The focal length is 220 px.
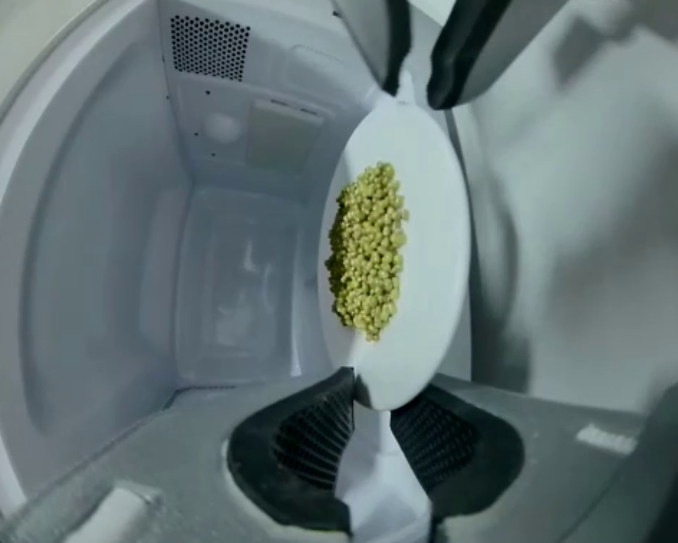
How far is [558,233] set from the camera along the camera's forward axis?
78mm

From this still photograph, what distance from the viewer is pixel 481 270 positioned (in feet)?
0.417

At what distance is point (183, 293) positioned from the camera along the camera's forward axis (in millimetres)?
259

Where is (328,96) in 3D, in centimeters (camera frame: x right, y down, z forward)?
(-1.3, -13.4, 14.1)

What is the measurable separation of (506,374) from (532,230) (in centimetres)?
9.2

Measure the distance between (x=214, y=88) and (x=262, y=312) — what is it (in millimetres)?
266

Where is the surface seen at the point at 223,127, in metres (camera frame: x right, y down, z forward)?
(-0.108, -0.126, 0.165)

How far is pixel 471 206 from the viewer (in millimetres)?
135

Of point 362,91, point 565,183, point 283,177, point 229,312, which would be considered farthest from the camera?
point 229,312

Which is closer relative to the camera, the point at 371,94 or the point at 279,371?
the point at 371,94

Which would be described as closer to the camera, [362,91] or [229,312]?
[362,91]

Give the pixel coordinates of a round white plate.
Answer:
(427, 227)

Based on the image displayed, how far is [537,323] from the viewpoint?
0.089m

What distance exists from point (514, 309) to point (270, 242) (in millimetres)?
295

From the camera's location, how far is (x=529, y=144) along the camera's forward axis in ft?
0.289

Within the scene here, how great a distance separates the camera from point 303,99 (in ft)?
0.471

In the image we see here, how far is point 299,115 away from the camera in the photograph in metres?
0.158

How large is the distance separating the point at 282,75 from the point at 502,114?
15.8 cm
